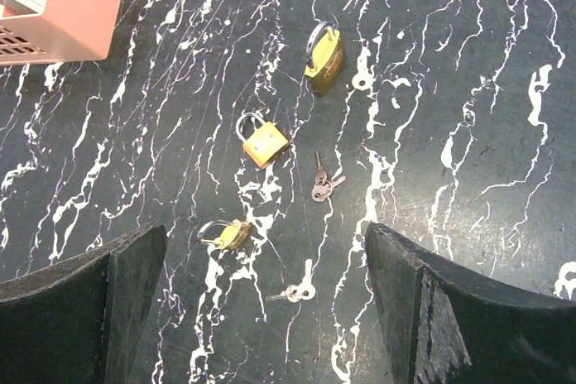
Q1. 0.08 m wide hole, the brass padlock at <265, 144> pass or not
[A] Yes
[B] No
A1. A

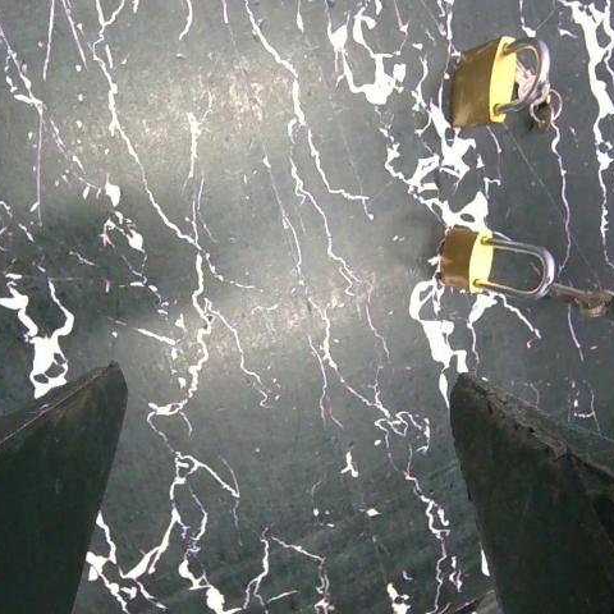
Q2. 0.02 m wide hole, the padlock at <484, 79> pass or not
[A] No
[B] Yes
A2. A

